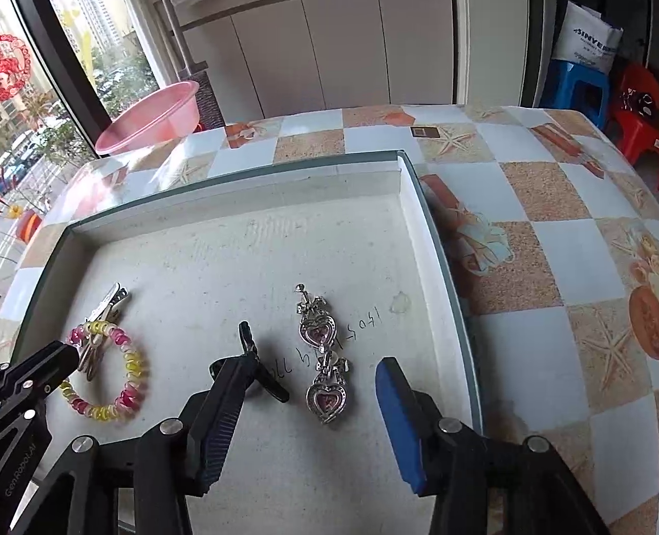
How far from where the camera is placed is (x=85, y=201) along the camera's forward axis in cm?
28.7

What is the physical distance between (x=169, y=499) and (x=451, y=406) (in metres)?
0.114

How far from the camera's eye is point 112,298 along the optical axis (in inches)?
7.09

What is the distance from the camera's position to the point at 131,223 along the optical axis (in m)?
0.217

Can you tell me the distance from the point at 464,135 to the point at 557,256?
0.463ft

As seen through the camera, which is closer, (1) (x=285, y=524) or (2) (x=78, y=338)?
(1) (x=285, y=524)

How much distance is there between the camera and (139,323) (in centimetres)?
17.5

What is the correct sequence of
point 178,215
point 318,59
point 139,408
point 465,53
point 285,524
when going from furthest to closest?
point 318,59 → point 465,53 → point 178,215 → point 139,408 → point 285,524

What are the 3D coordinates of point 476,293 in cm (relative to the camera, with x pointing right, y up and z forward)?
(8.1, -1.4, 16.1)

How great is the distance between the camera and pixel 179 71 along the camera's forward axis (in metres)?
1.028

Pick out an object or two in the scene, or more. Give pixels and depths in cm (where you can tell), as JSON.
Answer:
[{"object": "hair clip", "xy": [110, 304], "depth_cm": 17.7}, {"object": "heart pendant", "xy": [325, 357], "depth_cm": 14.4}, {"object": "shallow tray", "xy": [441, 265], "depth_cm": 13.7}, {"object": "table", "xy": [574, 224], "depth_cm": 17.6}, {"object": "coiled bracelet", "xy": [110, 373]}]

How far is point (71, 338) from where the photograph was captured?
0.543ft

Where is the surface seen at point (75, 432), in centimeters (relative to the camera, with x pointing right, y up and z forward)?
(-16.3, -10.5, 13.2)

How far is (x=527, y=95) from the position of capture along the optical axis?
980 millimetres

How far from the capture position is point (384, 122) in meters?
0.277

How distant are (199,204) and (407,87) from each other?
1300mm

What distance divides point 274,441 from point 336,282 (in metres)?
0.090

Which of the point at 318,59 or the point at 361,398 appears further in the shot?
the point at 318,59
